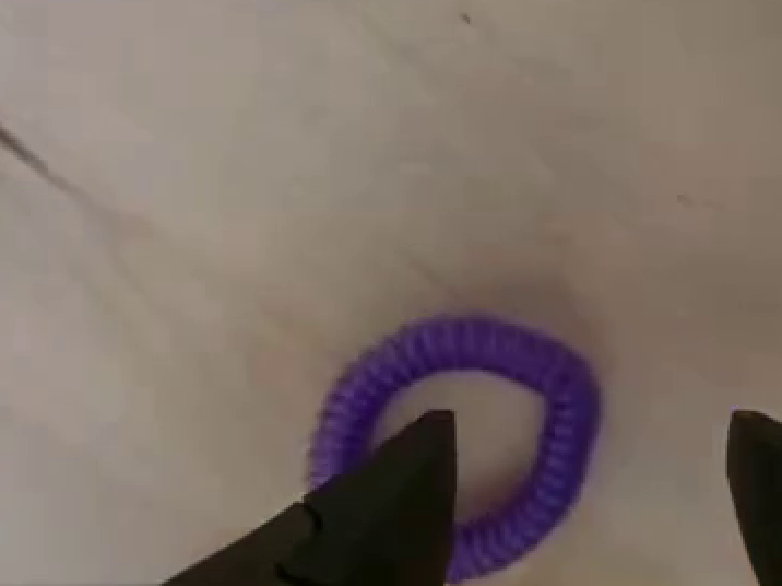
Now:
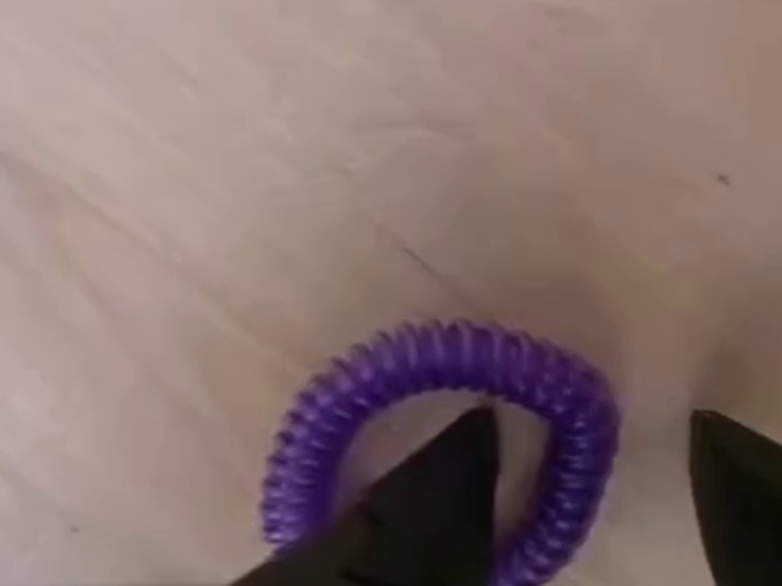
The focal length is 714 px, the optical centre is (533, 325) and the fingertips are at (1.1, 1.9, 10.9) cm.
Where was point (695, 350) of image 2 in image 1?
[664, 337]
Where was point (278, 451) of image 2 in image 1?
[322, 422]
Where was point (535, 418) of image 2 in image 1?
[530, 395]
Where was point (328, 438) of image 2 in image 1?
[360, 410]
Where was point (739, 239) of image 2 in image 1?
[694, 246]
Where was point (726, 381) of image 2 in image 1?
[689, 362]
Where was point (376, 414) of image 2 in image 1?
[400, 390]
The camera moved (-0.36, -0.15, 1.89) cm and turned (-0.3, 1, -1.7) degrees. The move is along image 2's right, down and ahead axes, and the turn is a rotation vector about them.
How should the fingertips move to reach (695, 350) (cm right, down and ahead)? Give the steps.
In image 1: (664, 337)
Lens distortion: small
With the camera's turn undone = (664, 337) rotated by (0.3, -1, 1.7) degrees = (651, 337)
Parallax in x = 651 − 695 = -44 px
Pixels from centre = 651 − 533 = 118 px
Depth = (focal length × move right − pixels from centre × move ahead) ÷ parallax = (714 × (-0.36) − 118 × 1.89) ÷ (-44) = (-257.04 − 223.02) ÷ (-44) = -480.06 ÷ (-44) = 10.9 cm
Right of the camera = (x − centre x) × depth ÷ focal length = (695 − 533) × 10.9 ÷ 714 = 2.5 cm
Down from the camera = (y − centre y) × depth ÷ focal length = (350 − 325) × 10.9 ÷ 714 = 0.4 cm
From the fingertips = (right, down, depth) − fingertips = (2.5, 0.4, 10.9) − (1.1, 1.9, 10.9) = (1.4, -1.5, 0.0) cm
Would closing now pinch that exact spot? maybe
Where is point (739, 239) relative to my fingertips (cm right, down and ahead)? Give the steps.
In image 1: (694, 246)
Lens distortion: small
With the camera's turn undone = (694, 246) rotated by (0.3, -1, 1.7) degrees = (683, 247)
Parallax in x = 683 − 739 = -56 px
Pixels from centre = 683 − 533 = 150 px
Depth = (focal length × move right − pixels from centre × move ahead) ÷ parallax = (714 × (-0.36) − 150 × 1.89) ÷ (-56) = (-257.04 − 283.5) ÷ (-56) = -540.54 ÷ (-56) = 9.7 cm
Right of the camera = (x − centre x) × depth ÷ focal length = (739 − 533) × 9.7 ÷ 714 = 2.8 cm
Down from the camera = (y − centre y) × depth ÷ focal length = (239 − 325) × 9.7 ÷ 714 = -1.2 cm
From the fingertips = (right, down, depth) − fingertips = (2.8, -1.2, 9.7) − (1.1, 1.9, 10.9) = (1.7, -3.1, -1.2) cm
Would closing now pinch that exact spot? no
